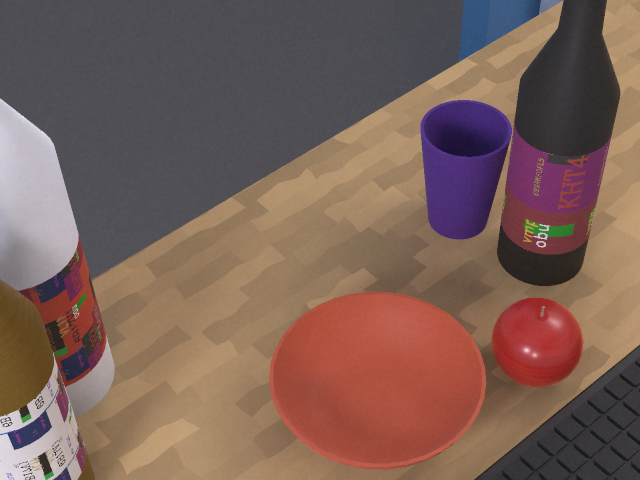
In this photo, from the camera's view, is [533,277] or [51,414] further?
[533,277]

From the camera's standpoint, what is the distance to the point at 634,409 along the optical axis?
0.811m

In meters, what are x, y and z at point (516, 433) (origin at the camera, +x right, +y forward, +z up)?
(0.151, 0.819, -0.149)

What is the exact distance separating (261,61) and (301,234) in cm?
165.8

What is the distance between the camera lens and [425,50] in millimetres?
2583

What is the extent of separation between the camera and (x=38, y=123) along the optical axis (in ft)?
7.980

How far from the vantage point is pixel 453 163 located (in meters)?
0.885

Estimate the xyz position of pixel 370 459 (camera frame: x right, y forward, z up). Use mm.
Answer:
(38, 793, -163)

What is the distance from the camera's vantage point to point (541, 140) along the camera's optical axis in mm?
812

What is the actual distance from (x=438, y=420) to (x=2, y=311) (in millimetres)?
349

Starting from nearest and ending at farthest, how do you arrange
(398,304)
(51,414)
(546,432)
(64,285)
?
(51,414), (64,285), (546,432), (398,304)

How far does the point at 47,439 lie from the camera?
702 millimetres

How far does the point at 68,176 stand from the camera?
230.5 cm

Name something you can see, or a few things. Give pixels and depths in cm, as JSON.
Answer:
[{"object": "cup", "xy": [460, 177], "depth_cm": 89.6}]

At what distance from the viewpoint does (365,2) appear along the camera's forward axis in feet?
8.963

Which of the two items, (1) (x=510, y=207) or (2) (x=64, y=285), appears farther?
(1) (x=510, y=207)

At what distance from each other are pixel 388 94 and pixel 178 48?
1.782 feet

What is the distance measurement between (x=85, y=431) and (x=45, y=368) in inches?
6.81
